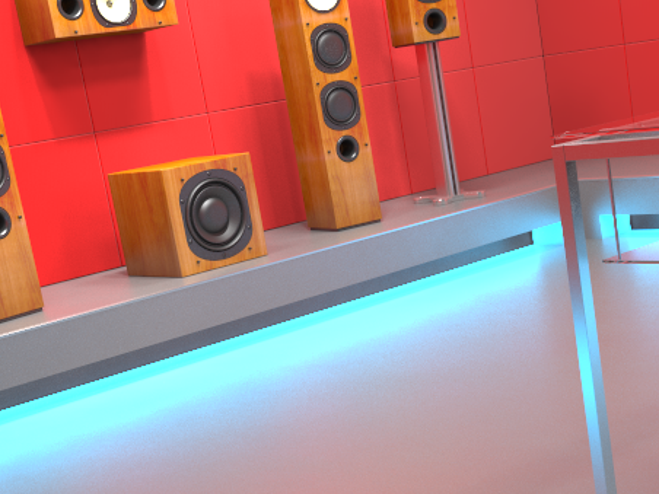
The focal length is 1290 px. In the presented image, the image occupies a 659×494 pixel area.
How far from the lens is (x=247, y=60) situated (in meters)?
5.26

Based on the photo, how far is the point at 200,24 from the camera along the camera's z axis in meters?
5.13

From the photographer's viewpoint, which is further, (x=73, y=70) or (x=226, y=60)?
(x=226, y=60)

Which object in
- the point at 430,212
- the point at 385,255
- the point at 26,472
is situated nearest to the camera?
the point at 26,472

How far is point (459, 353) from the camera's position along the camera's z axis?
368cm

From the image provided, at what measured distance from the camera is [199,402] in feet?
11.9

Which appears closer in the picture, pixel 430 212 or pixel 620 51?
pixel 430 212

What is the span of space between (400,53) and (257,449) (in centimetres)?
307

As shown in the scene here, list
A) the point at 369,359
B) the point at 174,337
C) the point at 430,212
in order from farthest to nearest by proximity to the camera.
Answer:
the point at 430,212 → the point at 174,337 → the point at 369,359

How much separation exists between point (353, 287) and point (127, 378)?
3.46ft

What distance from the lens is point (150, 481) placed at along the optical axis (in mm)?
2939

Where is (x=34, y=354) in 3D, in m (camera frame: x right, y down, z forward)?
(-0.86, 0.32, 3.81)

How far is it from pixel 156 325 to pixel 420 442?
142 centimetres

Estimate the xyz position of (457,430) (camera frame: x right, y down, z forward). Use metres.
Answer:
(0.29, 0.42, 2.92)

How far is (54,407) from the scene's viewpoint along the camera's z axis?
387 centimetres

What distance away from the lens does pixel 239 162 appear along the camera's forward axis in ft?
14.7

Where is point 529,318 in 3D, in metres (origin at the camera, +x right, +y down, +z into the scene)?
(0.62, 0.22, 3.99)

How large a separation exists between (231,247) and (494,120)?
2.12 m

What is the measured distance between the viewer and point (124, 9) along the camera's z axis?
4.66m

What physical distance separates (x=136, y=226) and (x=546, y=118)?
2622 mm

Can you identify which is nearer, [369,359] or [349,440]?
[349,440]

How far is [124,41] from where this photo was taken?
16.1ft

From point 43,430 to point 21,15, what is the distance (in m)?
1.68
